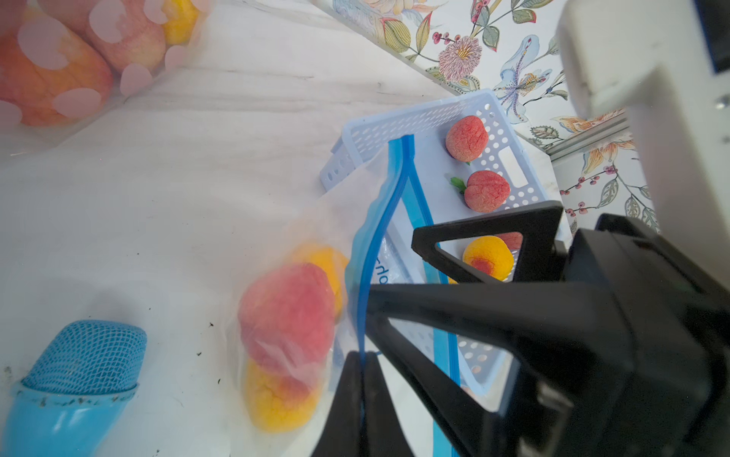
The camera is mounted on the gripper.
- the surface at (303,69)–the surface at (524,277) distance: 31.9 cm
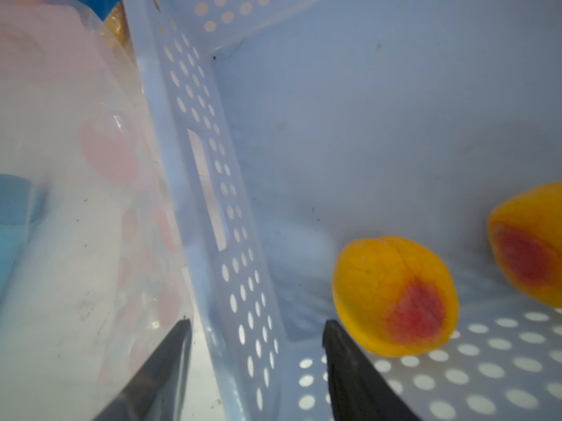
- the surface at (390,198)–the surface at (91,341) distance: 27.8 cm
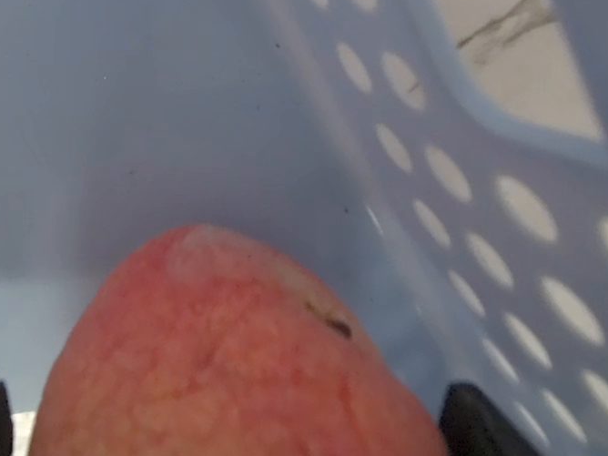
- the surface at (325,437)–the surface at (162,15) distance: 6.5 cm
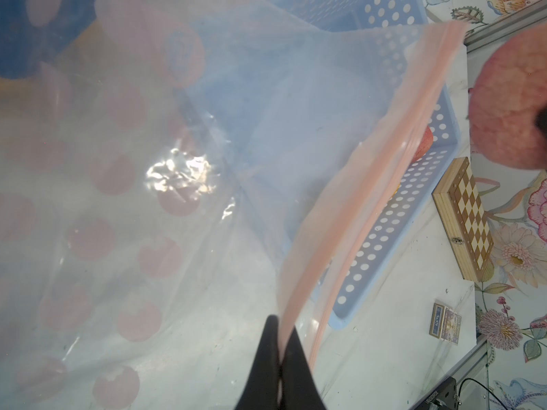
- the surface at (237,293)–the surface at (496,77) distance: 24.7 cm
